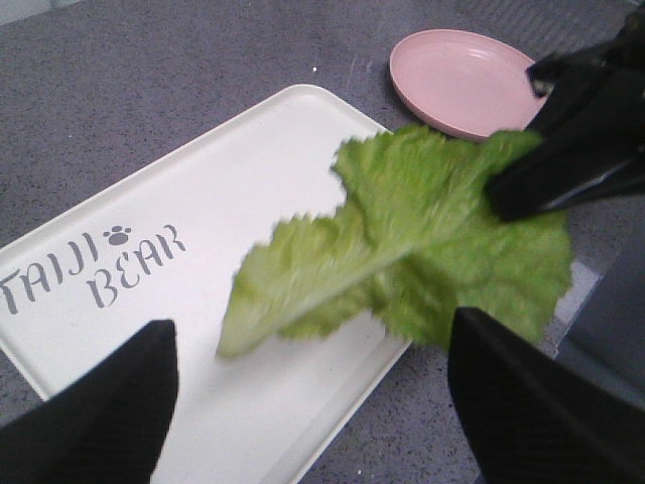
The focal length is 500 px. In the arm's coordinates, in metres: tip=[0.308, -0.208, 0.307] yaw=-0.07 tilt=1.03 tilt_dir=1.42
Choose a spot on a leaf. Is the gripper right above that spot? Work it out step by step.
Leaf: at (403, 246)
Where the gripper would land: below the image
Error right in the image ≈ 0.048 m
Error up in the image ≈ 0.070 m
Image right, in the arm's axes = (cos(yaw), sin(yaw)) = (cos(-0.07), sin(-0.07)) = (0.998, -0.070)
Image up, in the arm's axes = (-sin(yaw), cos(yaw)) = (0.070, 0.998)
Move = error right × image right + error up × image up = 0.048 × (0.998, -0.070) + 0.070 × (0.070, 0.998) = (0.053, 0.067) m
Goal = tip + move = (0.308, -0.208) + (0.053, 0.067) = (0.361, -0.141) m
Distance to move = √(0.053² + 0.067²) = 0.085 m
Lined up (within 0.02 m)? 0.085 ≥ 0.02, so no
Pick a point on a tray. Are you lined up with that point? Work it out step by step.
Tray: at (161, 203)
Where the gripper would land: below the image
Error right in the image ≈ -0.092 m
Error up in the image ≈ 0.224 m
Image right, in the arm's axes = (cos(yaw), sin(yaw)) = (cos(-0.07), sin(-0.07)) = (0.998, -0.070)
Image up, in the arm's axes = (-sin(yaw), cos(yaw)) = (0.070, 0.998)
Move = error right × image right + error up × image up = -0.092 × (0.998, -0.070) + 0.224 × (0.070, 0.998) = (-0.076, 0.230) m
Goal = tip + move = (0.308, -0.208) + (-0.076, 0.230) = (0.232, 0.022) m
Distance to move = √((-0.076)² + 0.230²) = 0.242 m
Lined up (within 0.02 m)? 0.242 ≥ 0.02, so no
